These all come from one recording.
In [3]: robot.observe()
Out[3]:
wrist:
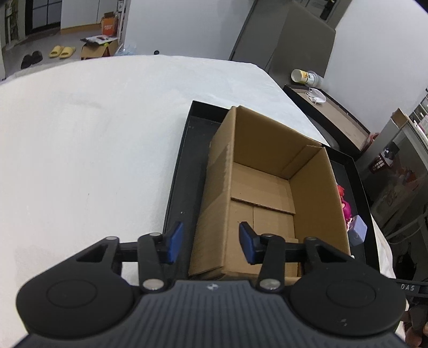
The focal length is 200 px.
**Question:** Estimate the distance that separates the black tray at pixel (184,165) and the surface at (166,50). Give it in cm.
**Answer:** 140.1

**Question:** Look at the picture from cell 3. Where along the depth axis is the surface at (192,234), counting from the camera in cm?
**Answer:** 23.1

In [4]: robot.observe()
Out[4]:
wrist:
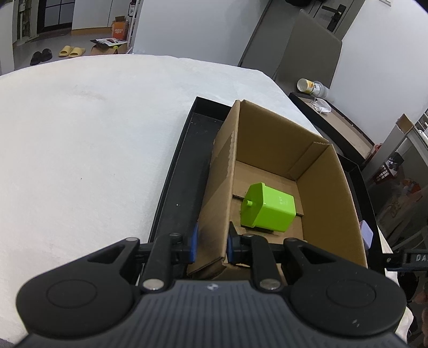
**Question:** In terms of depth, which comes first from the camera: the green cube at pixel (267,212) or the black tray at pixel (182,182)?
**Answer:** green cube

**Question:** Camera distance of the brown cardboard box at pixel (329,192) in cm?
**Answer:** 21.9

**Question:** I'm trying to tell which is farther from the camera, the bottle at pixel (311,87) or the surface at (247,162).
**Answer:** bottle at pixel (311,87)

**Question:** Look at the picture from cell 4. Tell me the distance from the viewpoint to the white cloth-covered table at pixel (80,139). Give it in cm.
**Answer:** 23.9

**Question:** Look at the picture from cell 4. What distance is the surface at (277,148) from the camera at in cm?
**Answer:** 26.6

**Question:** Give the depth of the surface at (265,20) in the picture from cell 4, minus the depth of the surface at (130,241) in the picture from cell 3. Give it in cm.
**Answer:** 94.1

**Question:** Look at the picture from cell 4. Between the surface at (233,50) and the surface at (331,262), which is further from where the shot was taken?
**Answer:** surface at (233,50)

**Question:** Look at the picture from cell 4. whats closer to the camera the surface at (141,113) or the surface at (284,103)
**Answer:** surface at (141,113)

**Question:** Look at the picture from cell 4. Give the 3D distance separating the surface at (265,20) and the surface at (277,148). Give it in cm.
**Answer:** 152.4

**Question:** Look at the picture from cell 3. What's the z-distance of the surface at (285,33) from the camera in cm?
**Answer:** 60.3

